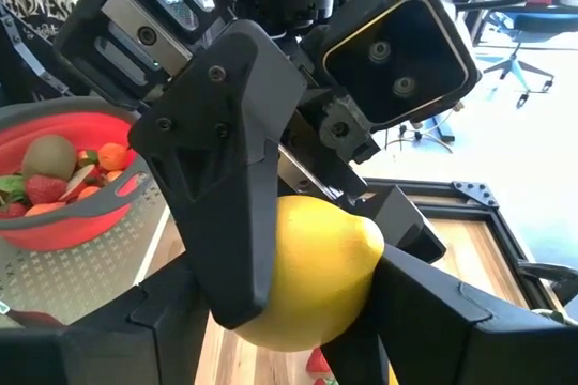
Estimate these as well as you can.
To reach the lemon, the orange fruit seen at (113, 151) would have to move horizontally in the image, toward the right.
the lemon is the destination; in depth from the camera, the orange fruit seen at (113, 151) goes closer
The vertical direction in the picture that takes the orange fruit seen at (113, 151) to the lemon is down.
